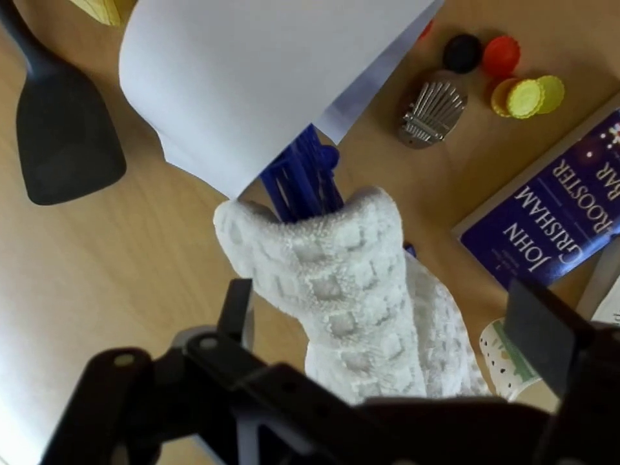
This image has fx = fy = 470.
* **the small thumb piano at (433, 110) camera distance (centimetres):** 39.1
* **the small thumb piano at (433, 110) width (real) (centimetres):** 4.1
* **depth reading for the towel at (343, 303) (centimetres):** 20.3
* **straight-line distance the towel at (343, 303) to the small thumb piano at (433, 110) (centimetres):** 24.8
